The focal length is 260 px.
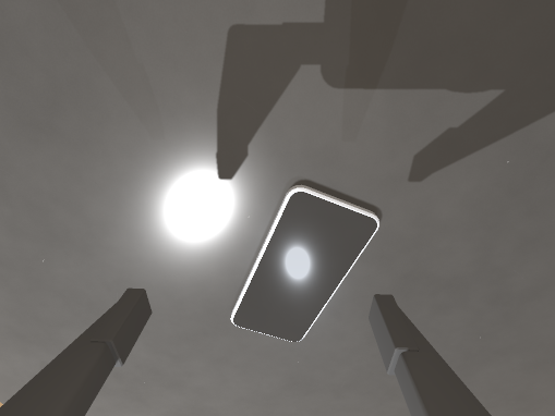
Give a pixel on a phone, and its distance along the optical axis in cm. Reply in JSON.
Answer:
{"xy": [302, 262], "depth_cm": 20.3}

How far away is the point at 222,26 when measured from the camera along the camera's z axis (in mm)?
141

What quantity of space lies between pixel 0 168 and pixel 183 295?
160mm

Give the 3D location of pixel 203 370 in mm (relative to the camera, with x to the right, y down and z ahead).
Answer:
(-80, 176, 283)

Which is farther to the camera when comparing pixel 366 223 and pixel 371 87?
pixel 366 223

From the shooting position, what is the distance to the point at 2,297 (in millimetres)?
237

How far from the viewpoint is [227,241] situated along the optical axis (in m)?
0.205

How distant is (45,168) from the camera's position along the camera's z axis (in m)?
0.180

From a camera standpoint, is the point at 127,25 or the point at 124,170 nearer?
the point at 127,25

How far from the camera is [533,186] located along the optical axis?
180 millimetres

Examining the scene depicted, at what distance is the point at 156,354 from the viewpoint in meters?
0.271

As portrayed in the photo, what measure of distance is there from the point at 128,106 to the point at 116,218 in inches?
3.34

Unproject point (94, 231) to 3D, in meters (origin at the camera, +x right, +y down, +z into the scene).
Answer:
(-0.142, 0.018, 0.203)

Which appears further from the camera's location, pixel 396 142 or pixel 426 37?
pixel 396 142

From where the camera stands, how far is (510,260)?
209 millimetres

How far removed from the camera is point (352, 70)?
0.150 metres

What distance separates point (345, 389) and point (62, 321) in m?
0.300

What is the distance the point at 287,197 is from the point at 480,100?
0.424 feet
